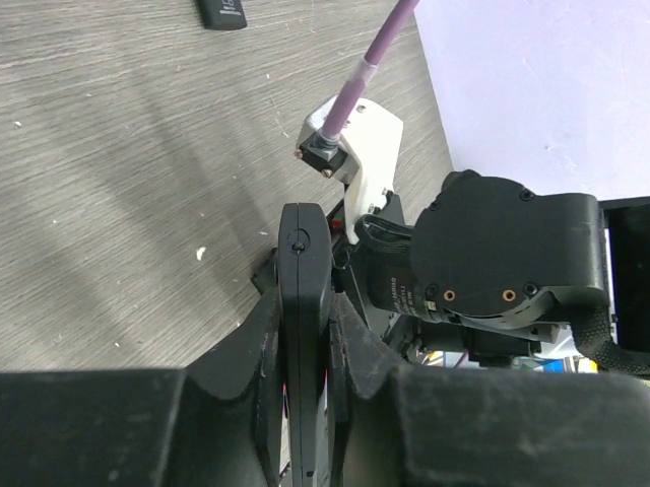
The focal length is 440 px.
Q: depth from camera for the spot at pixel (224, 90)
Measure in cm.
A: roughly 33.8 cm
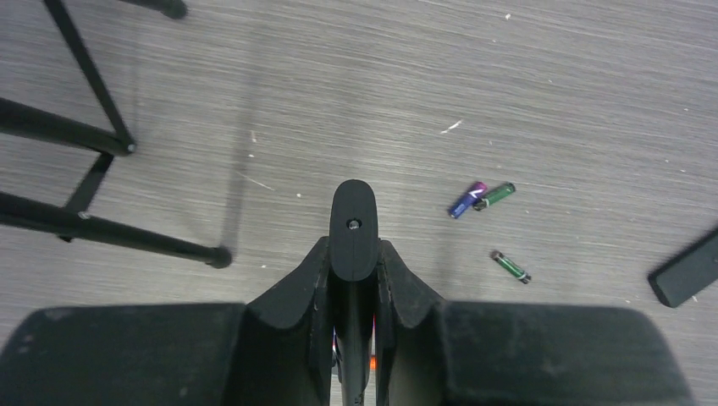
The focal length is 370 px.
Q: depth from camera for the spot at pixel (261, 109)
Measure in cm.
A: roughly 33.4 cm
